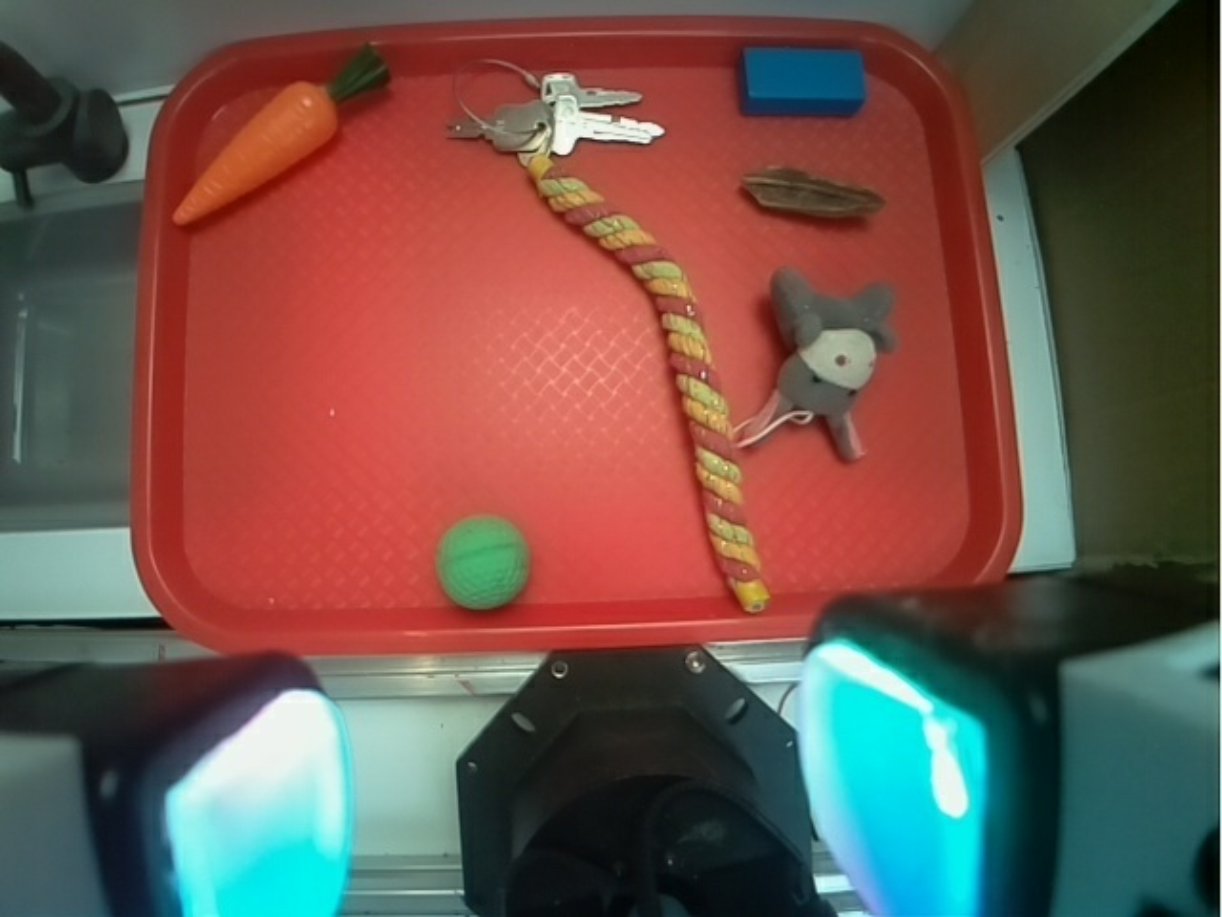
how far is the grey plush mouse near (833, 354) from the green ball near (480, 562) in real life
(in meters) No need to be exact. 0.17 m.
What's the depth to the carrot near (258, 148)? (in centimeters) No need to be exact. 28 cm.
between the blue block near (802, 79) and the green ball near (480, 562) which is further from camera The blue block.
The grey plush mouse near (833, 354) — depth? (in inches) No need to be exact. 10 in.
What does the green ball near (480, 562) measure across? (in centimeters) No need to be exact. 4 cm.
